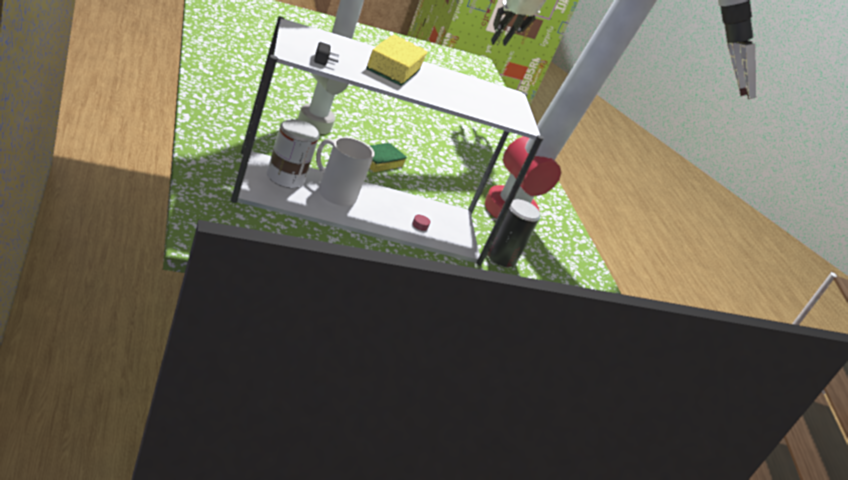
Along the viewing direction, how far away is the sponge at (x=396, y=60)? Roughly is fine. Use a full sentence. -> The z-distance from the camera to the sponge at (x=396, y=60) is 1.5 m.
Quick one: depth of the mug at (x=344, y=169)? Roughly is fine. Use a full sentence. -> The distance from the camera to the mug at (x=344, y=169) comes out to 1.6 m.
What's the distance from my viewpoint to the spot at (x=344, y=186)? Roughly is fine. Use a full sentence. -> The depth of the spot at (x=344, y=186) is 1.6 m.
